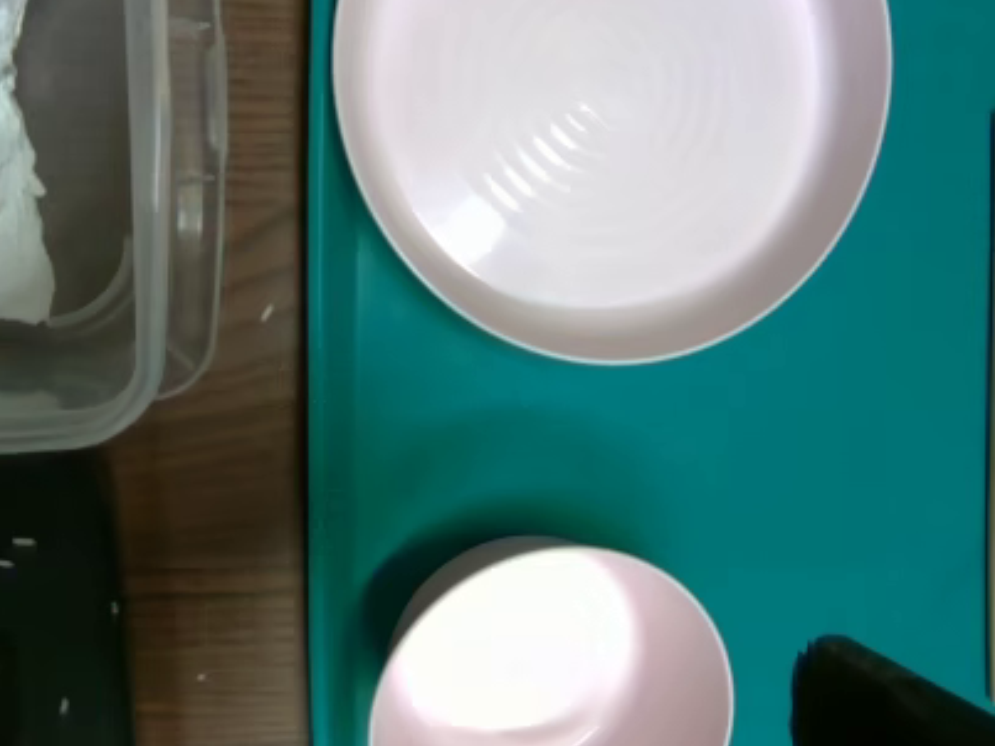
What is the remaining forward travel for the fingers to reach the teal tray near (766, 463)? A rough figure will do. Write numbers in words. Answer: Nineteen centimetres
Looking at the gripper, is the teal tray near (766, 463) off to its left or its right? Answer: Right
